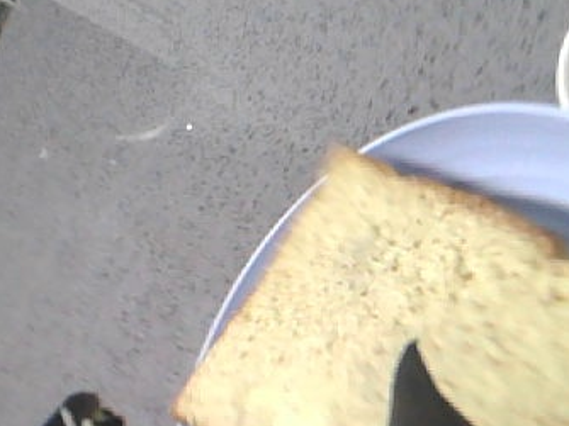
Between the surface at x=561, y=111 and the surface at x=5, y=153, the nearer to the camera turns out to be the surface at x=561, y=111.
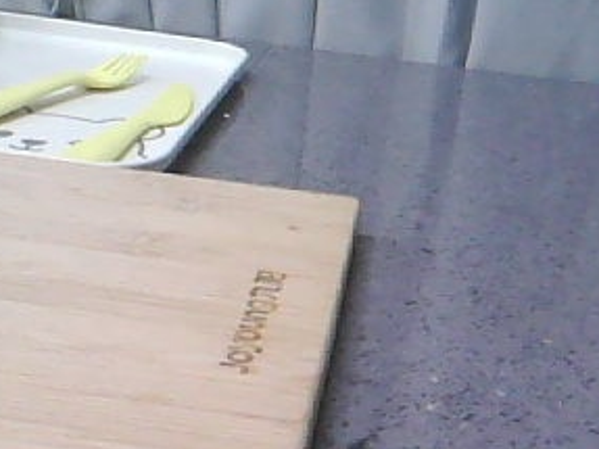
Between the surface at x=483, y=366 and the surface at x=124, y=90, the nearer to the camera turns out to be the surface at x=483, y=366.
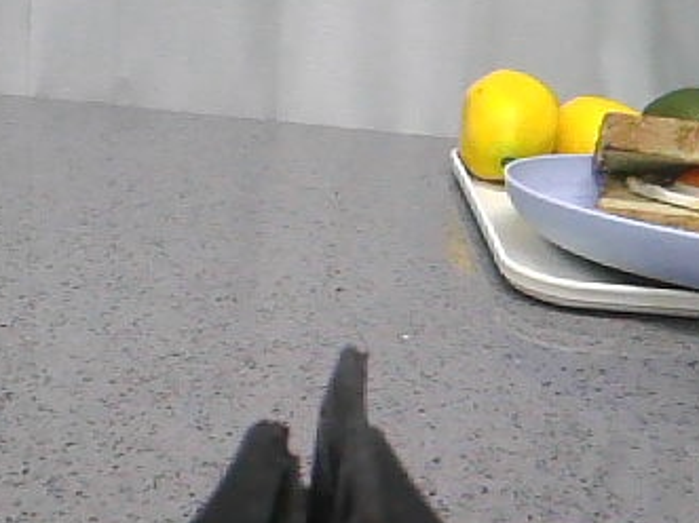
Between the surface at x=687, y=376 and the surface at x=459, y=273, the nearer to the camera turns out to be the surface at x=687, y=376.
